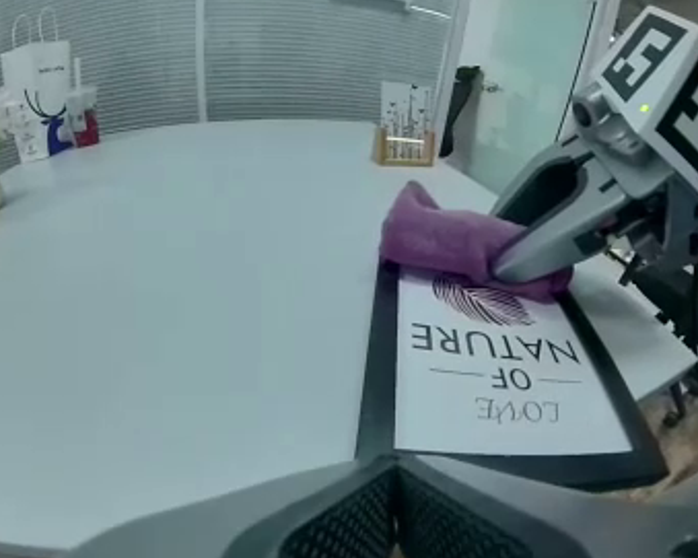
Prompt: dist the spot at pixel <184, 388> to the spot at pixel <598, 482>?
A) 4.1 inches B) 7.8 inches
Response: B

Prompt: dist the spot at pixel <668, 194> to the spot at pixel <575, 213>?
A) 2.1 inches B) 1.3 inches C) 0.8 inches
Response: A

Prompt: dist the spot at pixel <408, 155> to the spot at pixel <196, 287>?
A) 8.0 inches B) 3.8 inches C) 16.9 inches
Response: C

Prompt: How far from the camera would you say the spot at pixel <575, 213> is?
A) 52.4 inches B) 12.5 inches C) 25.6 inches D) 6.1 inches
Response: D

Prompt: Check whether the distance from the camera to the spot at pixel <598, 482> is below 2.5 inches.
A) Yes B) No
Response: B

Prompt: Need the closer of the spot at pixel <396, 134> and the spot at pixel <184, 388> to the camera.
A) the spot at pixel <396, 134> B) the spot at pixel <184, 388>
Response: B

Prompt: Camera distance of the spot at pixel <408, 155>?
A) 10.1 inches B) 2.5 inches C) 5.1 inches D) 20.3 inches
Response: D

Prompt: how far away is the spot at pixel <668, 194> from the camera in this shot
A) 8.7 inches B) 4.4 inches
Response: B

